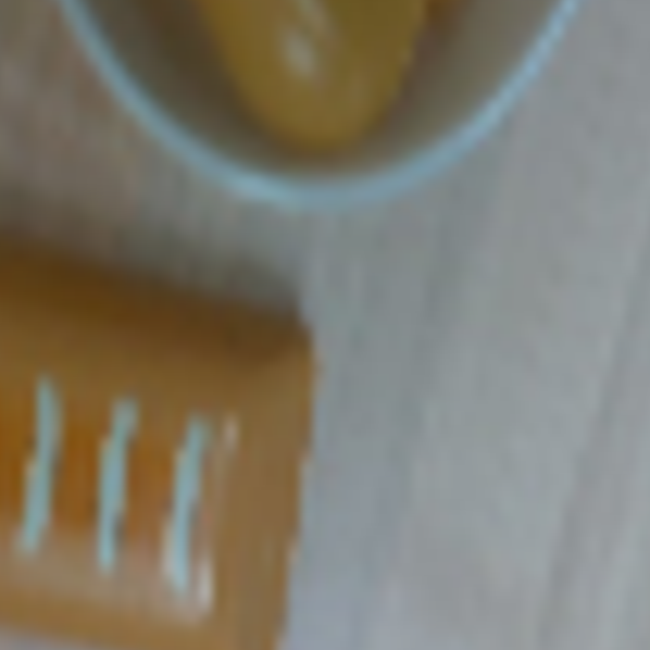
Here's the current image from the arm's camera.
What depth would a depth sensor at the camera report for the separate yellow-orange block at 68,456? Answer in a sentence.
In this image, the depth of the separate yellow-orange block at 68,456 is roughly 11.4 inches.
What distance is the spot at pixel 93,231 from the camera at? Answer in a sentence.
From the viewpoint of this photo, the spot at pixel 93,231 is 12.1 inches away.
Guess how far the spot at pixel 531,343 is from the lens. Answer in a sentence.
The estimated depth of the spot at pixel 531,343 from the camera is 12.9 inches.
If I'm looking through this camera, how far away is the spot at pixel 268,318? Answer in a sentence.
The camera depth at the spot at pixel 268,318 is 12.2 inches.
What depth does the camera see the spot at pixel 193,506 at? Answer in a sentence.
The spot at pixel 193,506 lies at roughly 11.6 inches from the camera.
